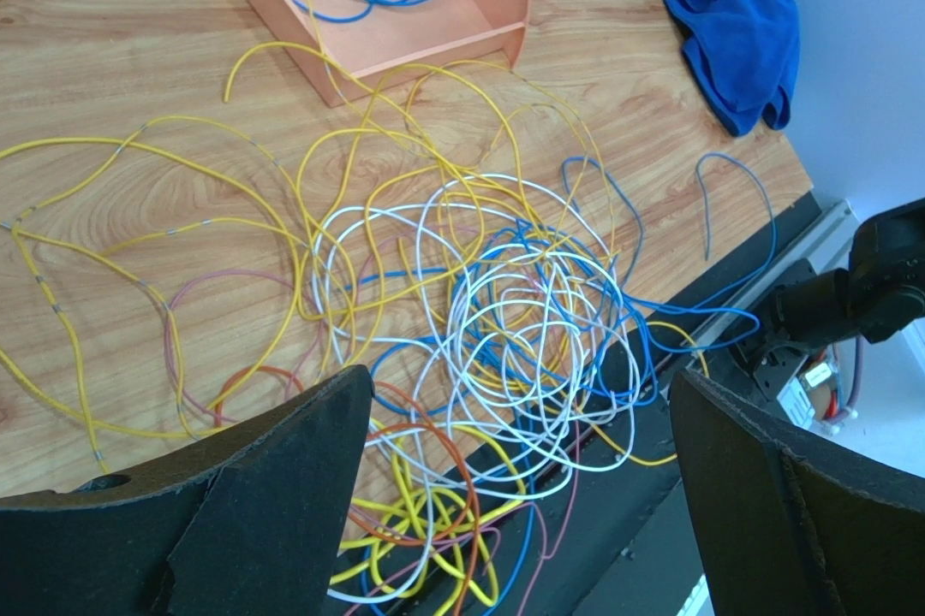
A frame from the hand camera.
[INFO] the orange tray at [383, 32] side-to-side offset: left 0.090 m
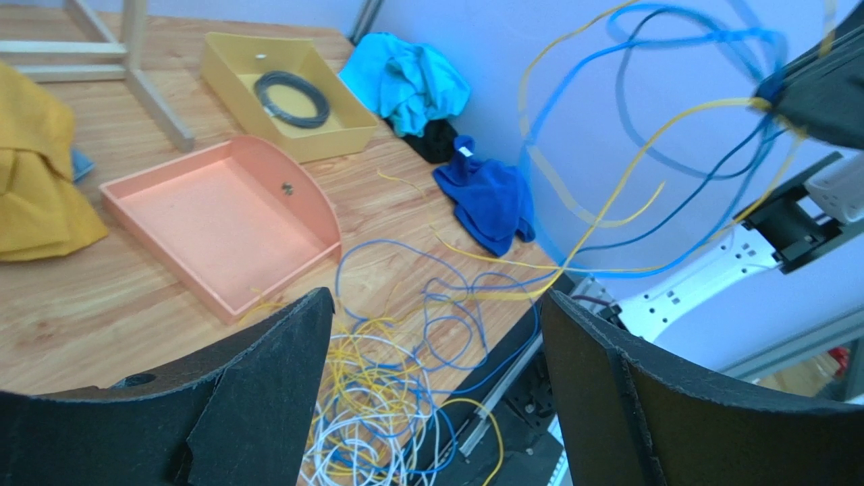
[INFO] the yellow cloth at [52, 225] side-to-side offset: left 0.310 m
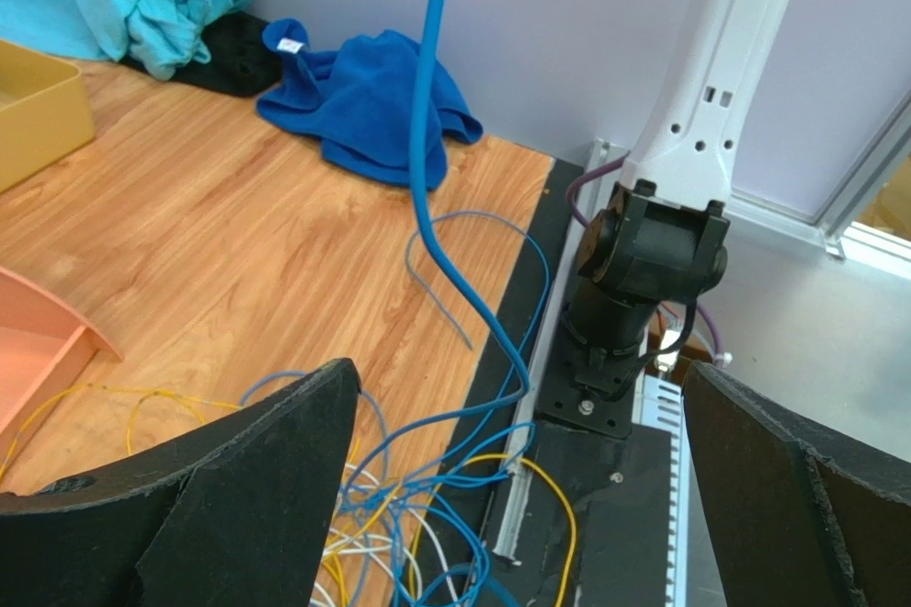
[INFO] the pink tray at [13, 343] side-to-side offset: left 0.311 m
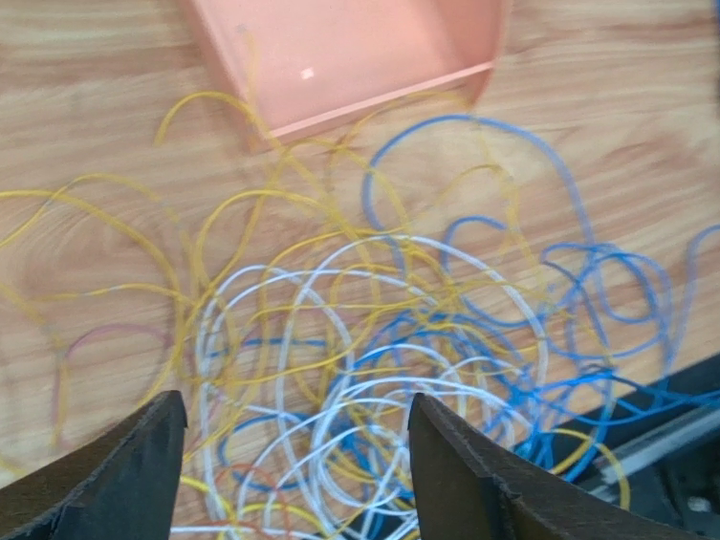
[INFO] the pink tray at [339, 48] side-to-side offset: right 0.022 m
